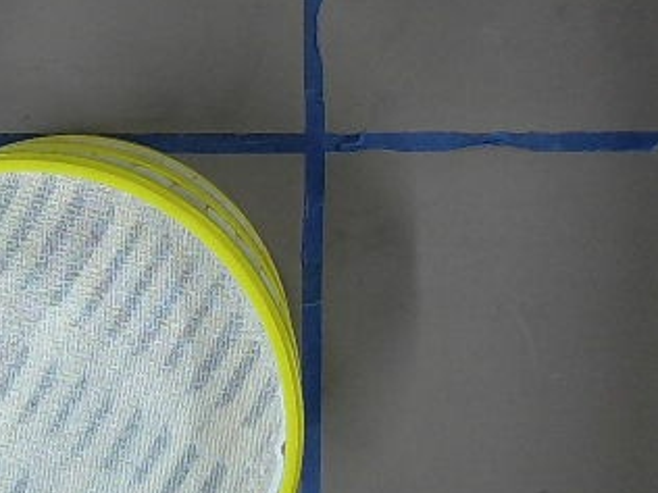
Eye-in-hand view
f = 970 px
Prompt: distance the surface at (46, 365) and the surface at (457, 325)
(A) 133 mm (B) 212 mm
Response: B

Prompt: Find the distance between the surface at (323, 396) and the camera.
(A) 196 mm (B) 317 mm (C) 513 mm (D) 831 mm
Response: C

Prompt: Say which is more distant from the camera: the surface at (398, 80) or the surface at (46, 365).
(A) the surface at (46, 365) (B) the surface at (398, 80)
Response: B

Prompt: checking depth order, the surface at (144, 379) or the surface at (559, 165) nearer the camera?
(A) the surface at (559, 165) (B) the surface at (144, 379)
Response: B

